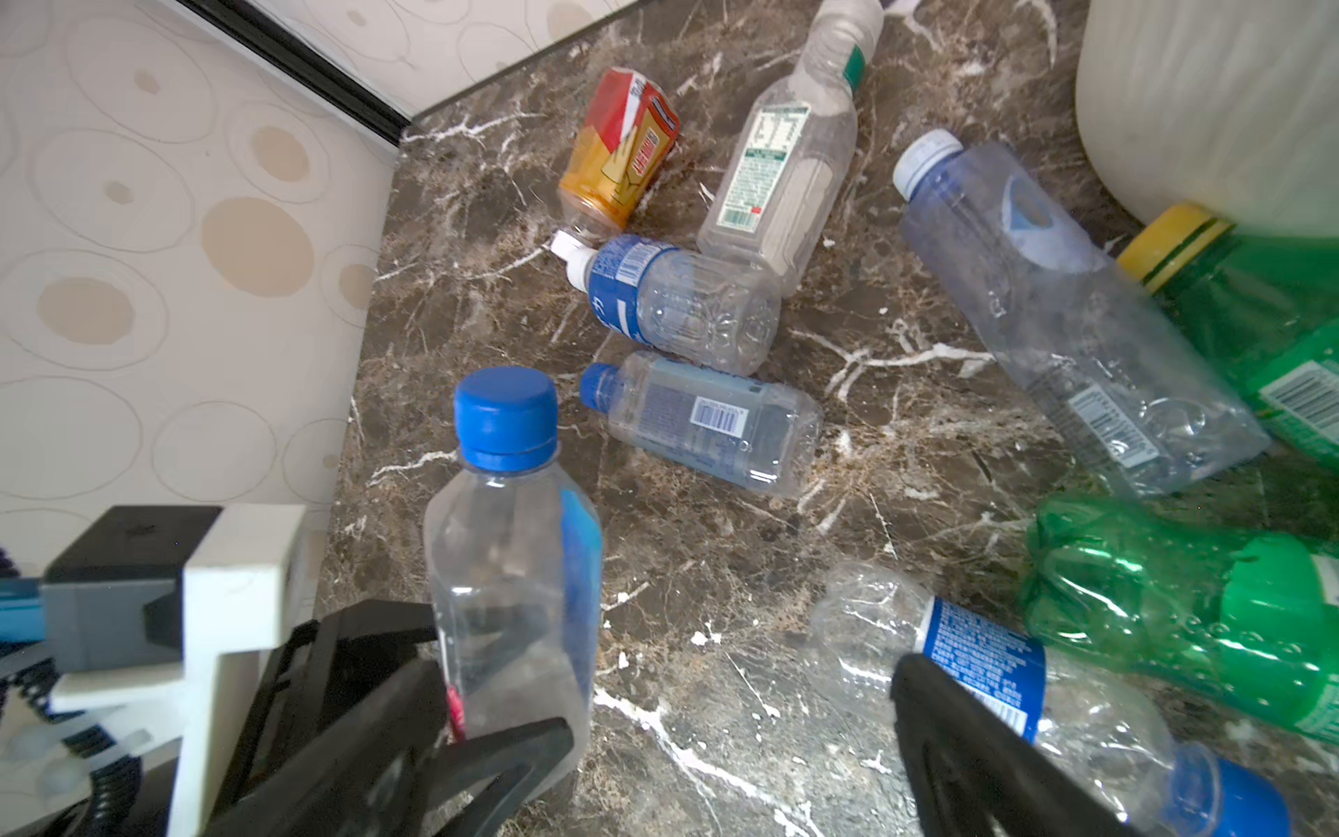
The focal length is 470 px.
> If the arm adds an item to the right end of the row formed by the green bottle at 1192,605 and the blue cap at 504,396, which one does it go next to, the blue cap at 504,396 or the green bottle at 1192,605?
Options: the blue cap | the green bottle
the green bottle
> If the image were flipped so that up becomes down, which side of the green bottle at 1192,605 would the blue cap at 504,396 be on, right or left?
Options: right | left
left
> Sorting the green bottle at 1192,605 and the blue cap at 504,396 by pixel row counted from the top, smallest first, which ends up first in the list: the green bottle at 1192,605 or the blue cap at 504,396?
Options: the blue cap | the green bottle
the blue cap
